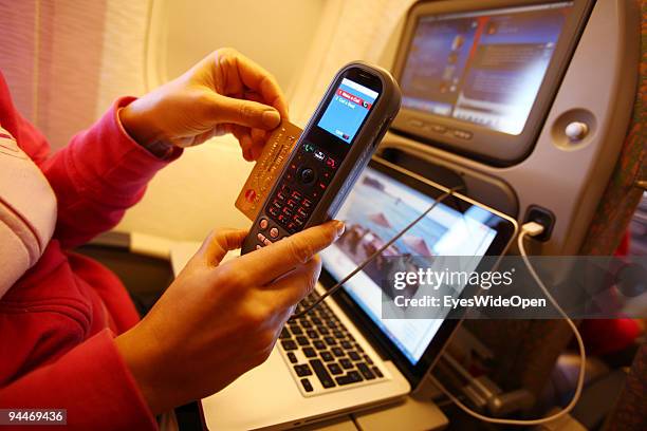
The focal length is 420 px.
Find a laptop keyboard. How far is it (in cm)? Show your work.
Location: (325, 352)
Edge pixels: (290, 320), (366, 383)
Span in the image = √((366 − 290)² + (383 − 320)²) = 99 px
Actual span ≈ 9.1 cm
Depth = focal length × actual span ÷ span in the image = 420 × 9.1 ÷ 99 = 38.6 cm
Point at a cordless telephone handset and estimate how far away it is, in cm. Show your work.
Location: (328, 154)
Edge pixels: (247, 251), (385, 72)
Span in the image = √((385 − 247)² + (251 − 72)²) = 226 px
Actual span ≈ 16.2 cm
Depth = focal length × actual span ÷ span in the image = 420 × 16.2 ÷ 226 = 30.1 cm
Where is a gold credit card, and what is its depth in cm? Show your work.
Location: (267, 169)
Edge pixels: (243, 213), (292, 124)
Span in the image = √((292 − 243)² + (213 − 124)²) = 102 px
Actual span ≈ 8.3 cm
Depth = focal length × actual span ÷ span in the image = 420 × 8.3 ÷ 102 = 34.2 cm
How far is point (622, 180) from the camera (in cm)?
36.2
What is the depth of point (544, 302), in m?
0.398
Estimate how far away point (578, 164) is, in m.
0.359
